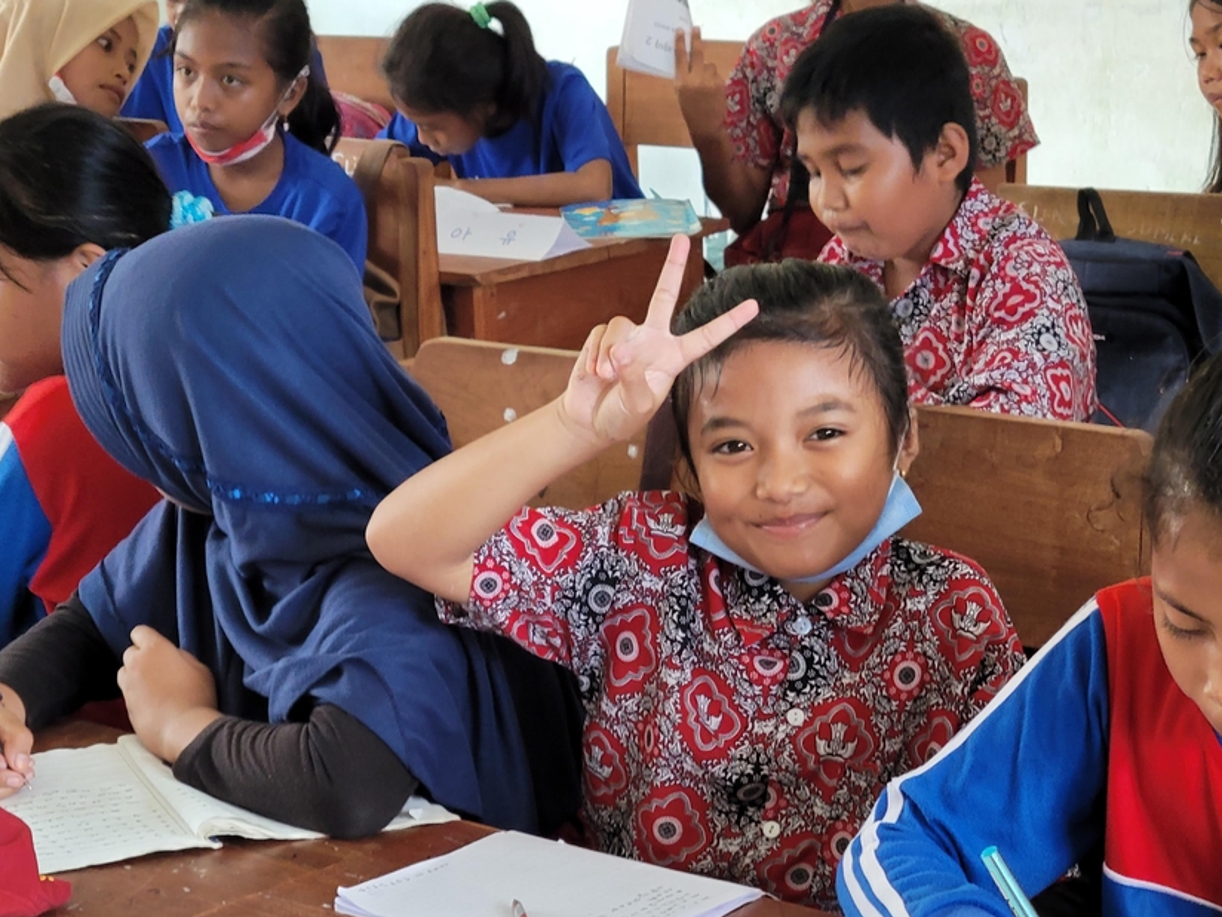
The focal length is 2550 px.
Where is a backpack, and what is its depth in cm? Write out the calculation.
Location: (1144, 315)
Opposite edges: (1096, 190), (1166, 408)
Size in the image = sqrt((1166 - 1096)^2 + (408 - 190)^2) = 229 px
Real size ≈ 21.1 cm
Depth = focal length * real size / size in the image = 2550 * 21.1 / 229 = 235.0 cm
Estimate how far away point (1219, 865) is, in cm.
138.2
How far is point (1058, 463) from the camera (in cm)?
163.3
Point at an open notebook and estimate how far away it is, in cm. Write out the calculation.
Location: (138, 809)
Opposite edges: (2, 803), (454, 818)
Size in the image = sqrt((454 - 2)^2 + (818 - 803)^2) = 452 px
Real size ≈ 26.7 cm
Depth = focal length * real size / size in the image = 2550 * 26.7 / 452 = 150.6 cm
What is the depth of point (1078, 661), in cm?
141.6
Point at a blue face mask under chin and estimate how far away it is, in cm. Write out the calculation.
Location: (874, 539)
Opposite edges: (697, 548), (917, 517)
Size in the image = sqrt((917 - 697)^2 + (548 - 517)^2) = 222 px
Real size ≈ 13.7 cm
Depth = focal length * real size / size in the image = 2550 * 13.7 / 222 = 157.4 cm
